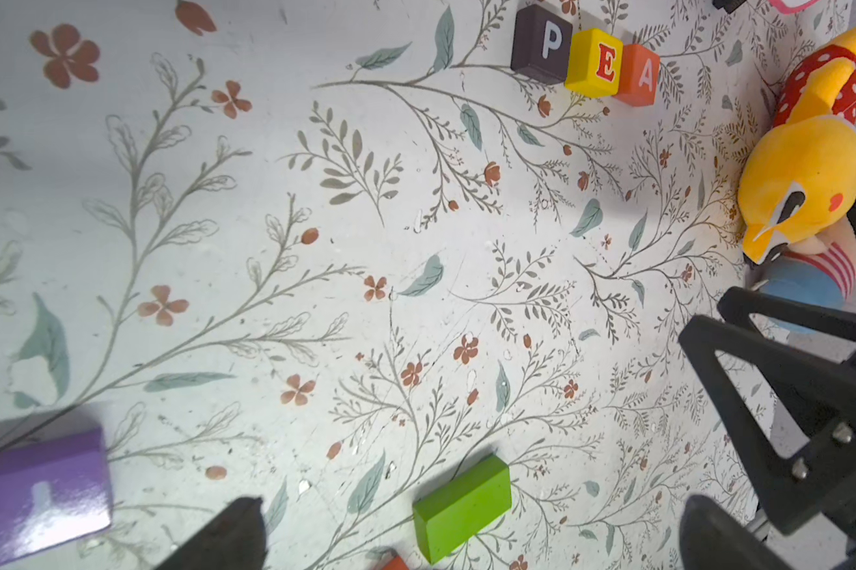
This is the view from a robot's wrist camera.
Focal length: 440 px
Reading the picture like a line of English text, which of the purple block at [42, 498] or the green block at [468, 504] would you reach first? the purple block
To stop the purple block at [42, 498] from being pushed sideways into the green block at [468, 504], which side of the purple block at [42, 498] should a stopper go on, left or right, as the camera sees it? right
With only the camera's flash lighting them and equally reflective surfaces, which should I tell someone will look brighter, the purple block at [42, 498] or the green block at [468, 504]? the purple block
